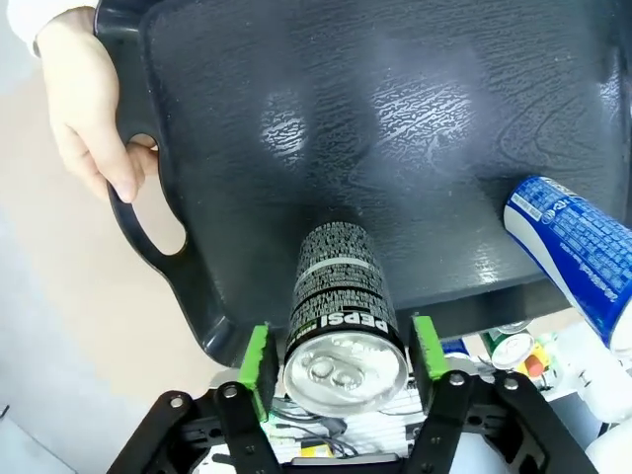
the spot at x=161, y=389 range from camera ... 0.58 meters
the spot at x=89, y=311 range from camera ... 0.50 meters
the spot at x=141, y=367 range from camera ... 0.56 meters
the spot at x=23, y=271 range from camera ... 0.47 meters
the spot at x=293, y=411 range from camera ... 0.77 meters
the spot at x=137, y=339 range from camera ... 0.53 meters
